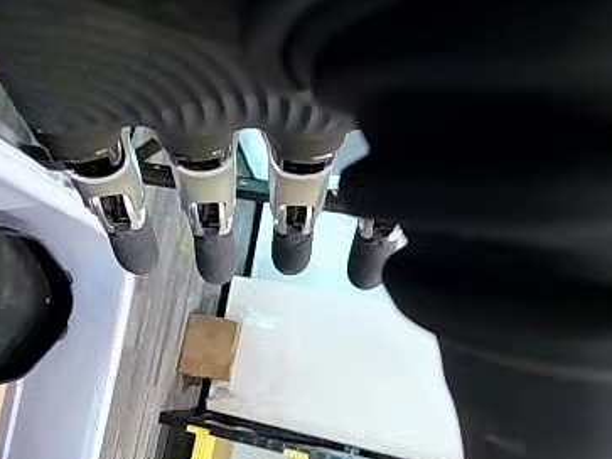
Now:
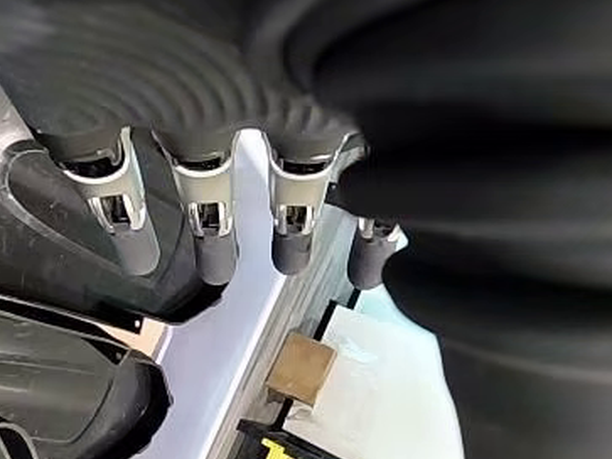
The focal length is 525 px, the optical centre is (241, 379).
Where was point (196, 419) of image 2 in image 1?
out of view
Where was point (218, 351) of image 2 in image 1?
[78, 399]
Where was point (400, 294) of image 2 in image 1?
on the gripper
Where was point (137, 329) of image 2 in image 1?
out of view
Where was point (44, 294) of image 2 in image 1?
out of view
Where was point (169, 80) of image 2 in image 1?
on the gripper
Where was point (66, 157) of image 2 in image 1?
on the gripper
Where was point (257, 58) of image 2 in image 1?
on the gripper
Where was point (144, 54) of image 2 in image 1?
on the gripper
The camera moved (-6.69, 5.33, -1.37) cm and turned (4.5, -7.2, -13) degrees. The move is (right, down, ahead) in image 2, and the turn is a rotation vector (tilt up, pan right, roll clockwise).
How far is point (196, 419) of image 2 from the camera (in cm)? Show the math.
Same point in image 1: out of view, so can't triangulate
Depth ≈ 48.0 cm
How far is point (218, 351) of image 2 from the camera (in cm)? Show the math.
Same point in image 1: (78, 399)
Lens distortion: small
Corrected for the turn = (78, 399) rotated by (-4.5, 7.2, 13) degrees = (142, 410)
Shift in x = 142 - 218 = -76 px
Pixels from centre = 142 - 241 = -99 px
Depth = (focal length * move right - pixels from centre * move ahead) / shift = (525 * (-6.69) - (-99) * (-1.37)) / (-76) = (-3512.25 - 135.63) / (-76) = -3647.88 / (-76) = 48.0 cm
